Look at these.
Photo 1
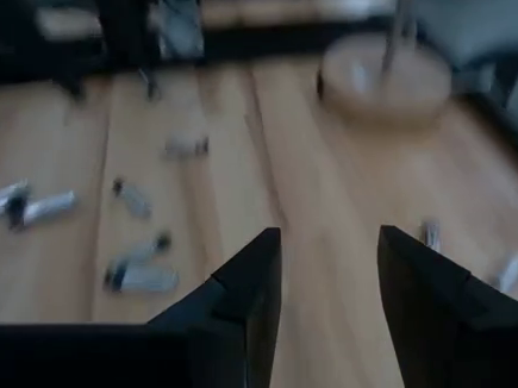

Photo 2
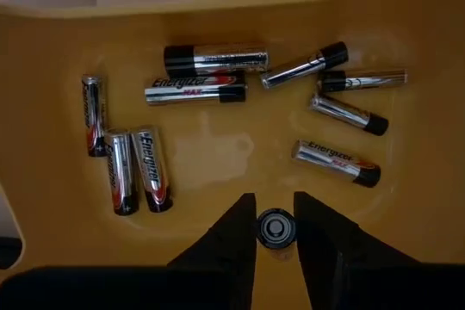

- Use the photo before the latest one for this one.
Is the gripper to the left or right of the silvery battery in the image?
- right
